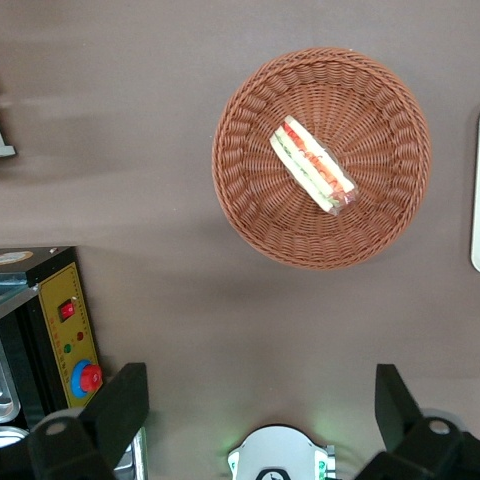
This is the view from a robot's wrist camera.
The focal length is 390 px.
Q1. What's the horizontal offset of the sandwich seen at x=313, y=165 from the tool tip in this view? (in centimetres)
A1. right by 4 cm

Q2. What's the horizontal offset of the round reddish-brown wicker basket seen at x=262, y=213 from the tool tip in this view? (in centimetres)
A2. left by 3 cm

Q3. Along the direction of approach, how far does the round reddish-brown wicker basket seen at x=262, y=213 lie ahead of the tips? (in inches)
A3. approximately 17 in

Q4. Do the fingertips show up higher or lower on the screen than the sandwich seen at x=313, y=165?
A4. lower

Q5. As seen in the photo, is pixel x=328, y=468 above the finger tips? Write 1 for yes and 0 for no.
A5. 0

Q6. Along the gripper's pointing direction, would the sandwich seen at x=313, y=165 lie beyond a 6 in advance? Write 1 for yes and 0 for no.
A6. 1

